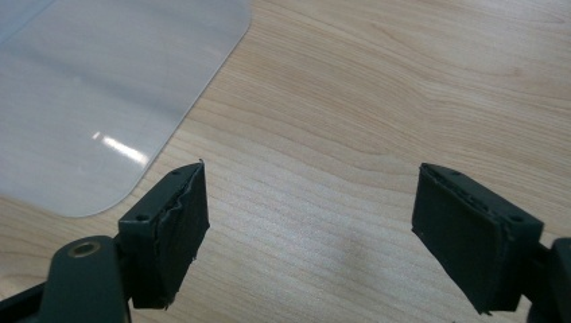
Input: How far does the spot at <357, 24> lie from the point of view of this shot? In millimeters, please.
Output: Depth: 201 millimeters.
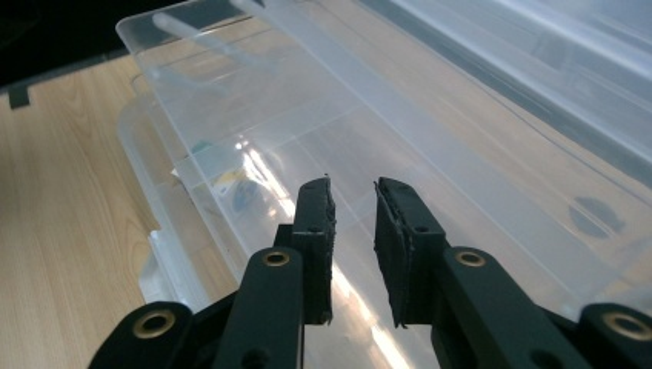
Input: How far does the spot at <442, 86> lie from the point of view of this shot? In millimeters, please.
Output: Depth: 456 millimeters.
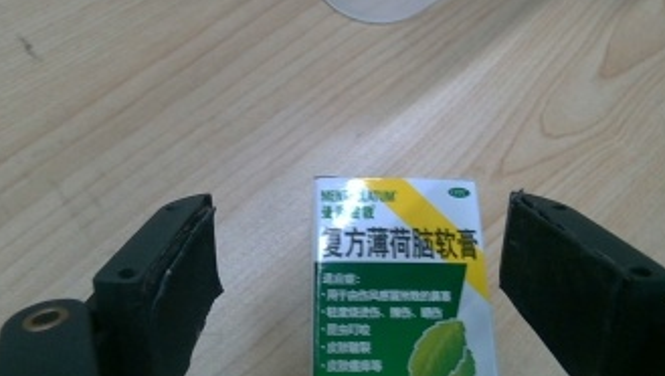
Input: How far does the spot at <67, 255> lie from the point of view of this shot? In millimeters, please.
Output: Depth: 153 millimeters.
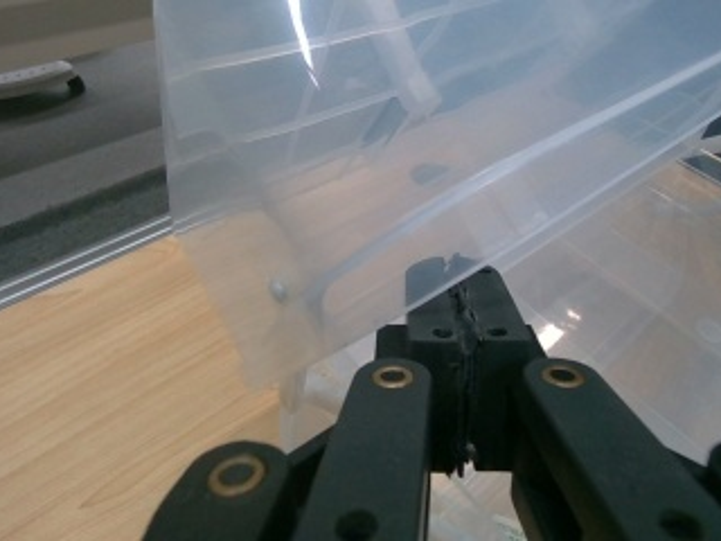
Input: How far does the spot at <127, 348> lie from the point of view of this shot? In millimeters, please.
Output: Depth: 367 millimeters.
